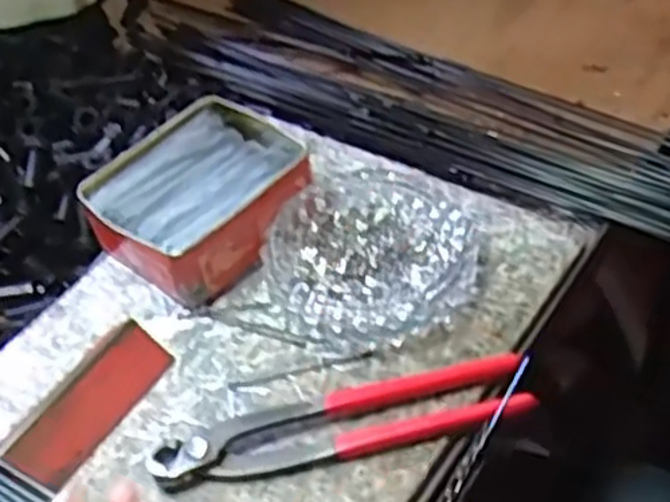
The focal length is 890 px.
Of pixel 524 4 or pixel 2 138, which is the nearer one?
pixel 2 138

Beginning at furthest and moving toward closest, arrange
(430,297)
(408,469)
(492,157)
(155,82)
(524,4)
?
(524,4)
(155,82)
(492,157)
(430,297)
(408,469)

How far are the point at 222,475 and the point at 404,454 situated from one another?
0.095m

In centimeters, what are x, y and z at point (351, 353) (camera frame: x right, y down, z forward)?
(1.0, 5.9, 51.1)

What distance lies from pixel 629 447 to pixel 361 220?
0.942 meters

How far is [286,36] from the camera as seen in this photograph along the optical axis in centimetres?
76.9

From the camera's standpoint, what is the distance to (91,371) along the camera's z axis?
0.504m

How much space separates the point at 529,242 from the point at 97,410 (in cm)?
27.6

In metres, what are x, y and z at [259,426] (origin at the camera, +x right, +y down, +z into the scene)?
(-0.039, 0.093, 0.475)

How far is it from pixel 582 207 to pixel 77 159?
1.103 ft

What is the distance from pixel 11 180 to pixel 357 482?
33.4 cm

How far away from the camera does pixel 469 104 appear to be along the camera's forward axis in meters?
0.680

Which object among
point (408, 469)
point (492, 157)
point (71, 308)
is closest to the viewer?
point (408, 469)

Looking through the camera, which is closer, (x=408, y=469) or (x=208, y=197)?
(x=408, y=469)

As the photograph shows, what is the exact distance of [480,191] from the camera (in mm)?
614

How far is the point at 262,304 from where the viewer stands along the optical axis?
0.545 metres

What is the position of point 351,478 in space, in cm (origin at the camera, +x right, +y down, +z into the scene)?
(0.9, 11.7, 45.9)

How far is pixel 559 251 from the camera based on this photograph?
0.548 m

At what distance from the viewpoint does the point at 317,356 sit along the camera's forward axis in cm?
51.4

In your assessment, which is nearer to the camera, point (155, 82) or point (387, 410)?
point (387, 410)

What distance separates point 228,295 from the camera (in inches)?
21.79

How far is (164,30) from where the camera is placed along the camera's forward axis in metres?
0.785

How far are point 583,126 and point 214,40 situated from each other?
0.321 metres
